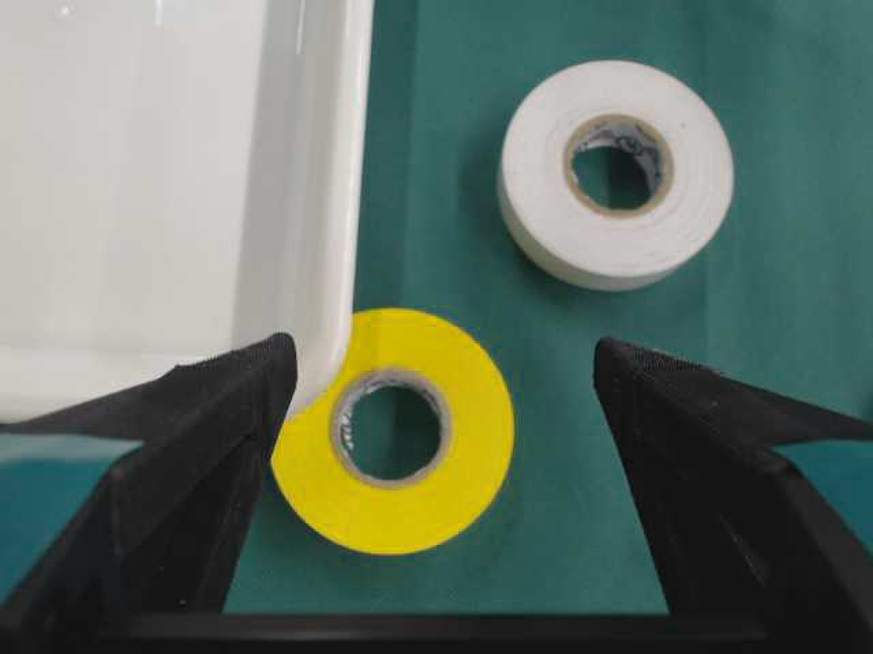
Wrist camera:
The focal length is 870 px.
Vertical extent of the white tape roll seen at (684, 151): 0.8 inches
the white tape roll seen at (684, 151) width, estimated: 3.1 inches
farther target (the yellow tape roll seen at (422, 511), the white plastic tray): the white plastic tray
